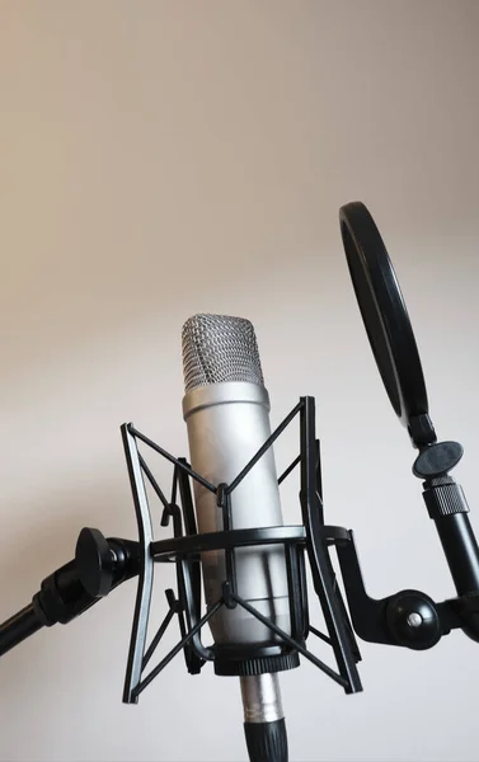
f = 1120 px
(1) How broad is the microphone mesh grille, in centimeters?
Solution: 4.9 cm
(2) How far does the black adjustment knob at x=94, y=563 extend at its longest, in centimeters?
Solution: 4.1 cm
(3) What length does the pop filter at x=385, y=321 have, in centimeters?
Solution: 13.7 cm
